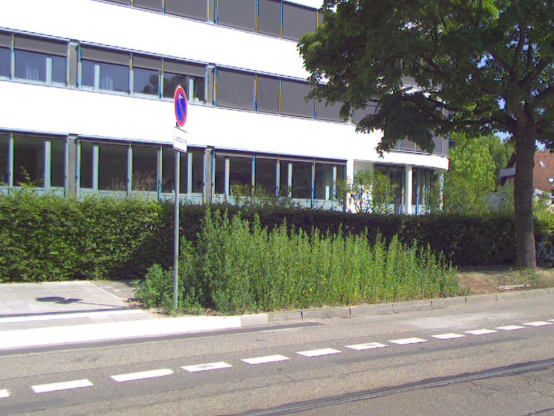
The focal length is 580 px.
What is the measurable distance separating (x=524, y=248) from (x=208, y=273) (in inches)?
360

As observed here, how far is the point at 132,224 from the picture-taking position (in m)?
13.1

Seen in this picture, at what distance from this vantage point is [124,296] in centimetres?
965

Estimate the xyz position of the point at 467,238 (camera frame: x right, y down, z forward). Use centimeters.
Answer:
(617, 94, 1857)

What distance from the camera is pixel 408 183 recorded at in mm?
28447

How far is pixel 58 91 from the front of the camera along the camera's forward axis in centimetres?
1985

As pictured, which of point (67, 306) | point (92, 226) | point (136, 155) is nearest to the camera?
point (67, 306)

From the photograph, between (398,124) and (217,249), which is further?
(398,124)

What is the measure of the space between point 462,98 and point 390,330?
918 cm

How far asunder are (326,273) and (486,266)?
8.26 m

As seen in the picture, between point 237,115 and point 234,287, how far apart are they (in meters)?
14.9

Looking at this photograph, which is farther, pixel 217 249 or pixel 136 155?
pixel 136 155

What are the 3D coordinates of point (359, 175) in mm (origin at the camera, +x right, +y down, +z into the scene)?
(3387, -1275, 23678)

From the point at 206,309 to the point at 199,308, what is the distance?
0.16 m

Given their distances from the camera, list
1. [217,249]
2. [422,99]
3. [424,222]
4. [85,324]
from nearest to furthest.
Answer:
[85,324] < [217,249] < [422,99] < [424,222]

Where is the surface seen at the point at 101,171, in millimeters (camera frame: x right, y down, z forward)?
(-7742, -1558, 25511)

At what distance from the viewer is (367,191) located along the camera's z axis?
27.7 m

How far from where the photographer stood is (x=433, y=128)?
15558 mm

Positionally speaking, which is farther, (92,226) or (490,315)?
(92,226)

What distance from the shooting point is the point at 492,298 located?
11.1 m

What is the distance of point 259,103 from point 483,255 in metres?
10.5

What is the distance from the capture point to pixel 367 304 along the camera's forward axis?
33.4 feet

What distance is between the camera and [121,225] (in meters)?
13.0
